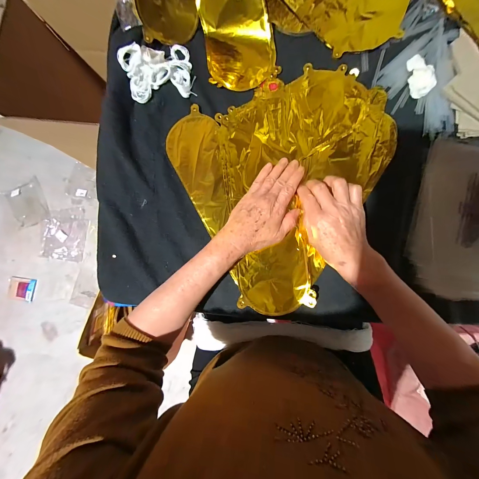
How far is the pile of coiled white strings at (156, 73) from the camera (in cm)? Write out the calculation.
Endpoints: (119, 63), (191, 63)
Physical span ~ 13.2 cm
Span in the image = 191 - 119 = 72 px
Focal length ~ 210 px
Distance from the camera = focal length * physical span / span in the image = 210 * 13.2 / 72 = 38.5 cm
